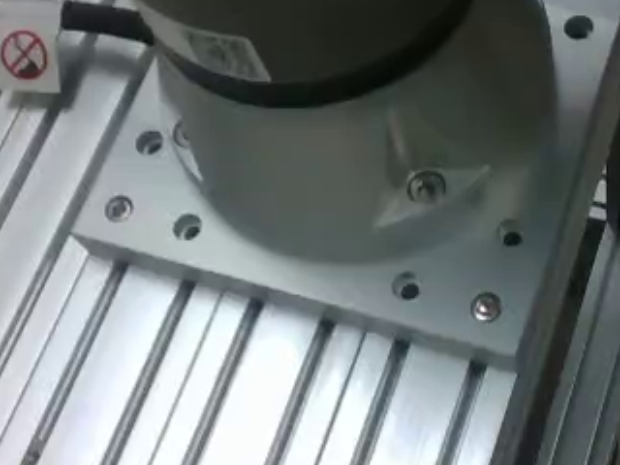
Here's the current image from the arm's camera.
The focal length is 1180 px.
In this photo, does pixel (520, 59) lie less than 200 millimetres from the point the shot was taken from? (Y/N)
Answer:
N
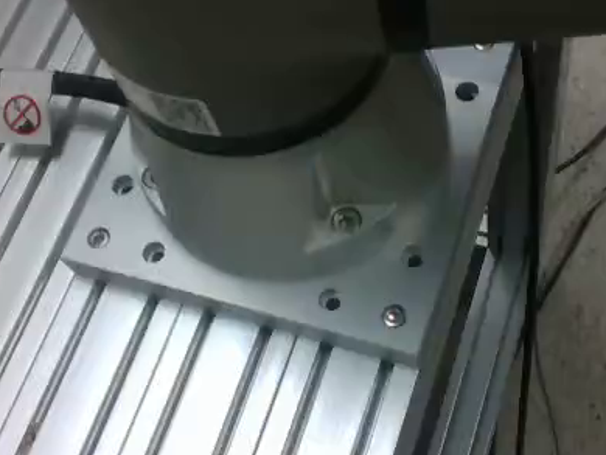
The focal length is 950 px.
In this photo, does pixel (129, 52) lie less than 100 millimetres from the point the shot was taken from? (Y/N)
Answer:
N
